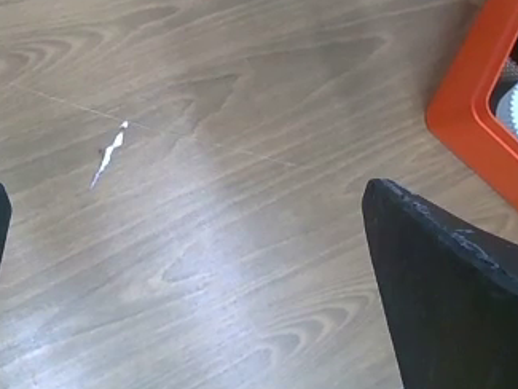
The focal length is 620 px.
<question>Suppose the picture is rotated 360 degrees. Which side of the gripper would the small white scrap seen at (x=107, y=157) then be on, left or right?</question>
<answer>left</answer>
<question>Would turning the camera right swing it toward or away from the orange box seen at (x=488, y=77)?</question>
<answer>toward</answer>
